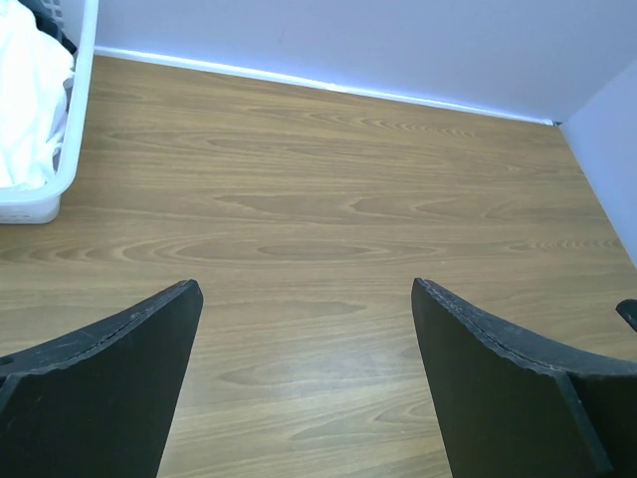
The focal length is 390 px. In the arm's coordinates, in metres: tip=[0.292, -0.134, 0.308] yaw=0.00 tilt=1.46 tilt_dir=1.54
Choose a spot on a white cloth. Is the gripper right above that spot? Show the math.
White cloth: pixel (36, 65)
Spot straight below the gripper: (224, 412)
Offset right in the picture ≈ -0.240 m
Offset up in the picture ≈ 0.298 m
Picture right, in the arm's axes = (cos(yaw), sin(yaw)) = (cos(0.00), sin(0.00)) = (1.000, 0.000)
Picture up, in the arm's axes = (-sin(yaw), cos(yaw)) = (0.000, 1.000)
Move = offset right * picture right + offset up * picture up = -0.240 * (1.000, 0.000) + 0.298 * (0.000, 1.000) = (-0.240, 0.298) m
Goal = tip + move = (0.292, -0.134) + (-0.240, 0.298) = (0.052, 0.164) m
Length of the move = sqrt((-0.240)^2 + 0.298^2) = 0.383 m
Lined up (within 0.02 m)? 0.383 >= 0.02, so no
